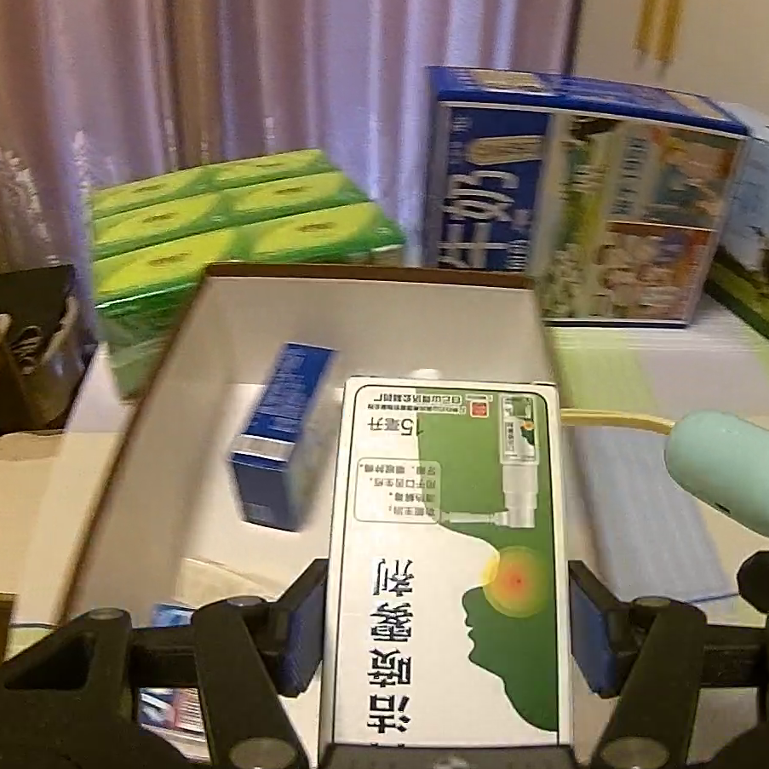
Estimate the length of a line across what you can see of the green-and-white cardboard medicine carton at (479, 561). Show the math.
True span ≈ 5.4 cm
Edge pixels: (330, 564), (565, 560)
Span in pixels = sqrt((565 - 330)^2 + (564 - 560)^2) = 235 px
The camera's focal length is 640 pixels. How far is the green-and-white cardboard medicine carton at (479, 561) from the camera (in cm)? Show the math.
Depth = focal length * true span / span in pixels = 640 * 5.4 / 235 = 14.7 cm
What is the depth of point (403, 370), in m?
0.511
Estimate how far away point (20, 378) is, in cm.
120.3
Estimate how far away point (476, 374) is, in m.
0.516
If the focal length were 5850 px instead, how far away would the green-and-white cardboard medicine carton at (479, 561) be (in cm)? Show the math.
Depth = focal length * true span / span in pixels = 5850 * 5.4 / 235 = 134.4 cm
